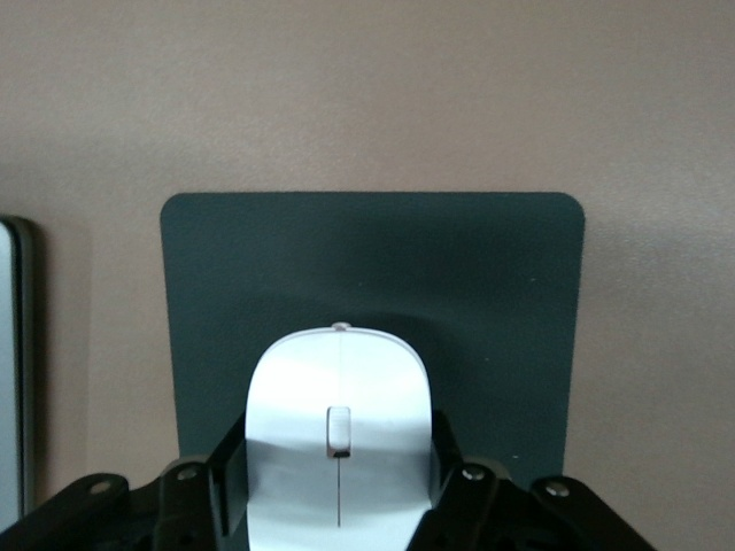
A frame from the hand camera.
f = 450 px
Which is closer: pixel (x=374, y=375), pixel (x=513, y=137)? Pixel (x=374, y=375), it seems.
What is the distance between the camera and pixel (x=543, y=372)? Close to 18 centimetres.
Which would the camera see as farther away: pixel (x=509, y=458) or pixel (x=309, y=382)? pixel (x=509, y=458)
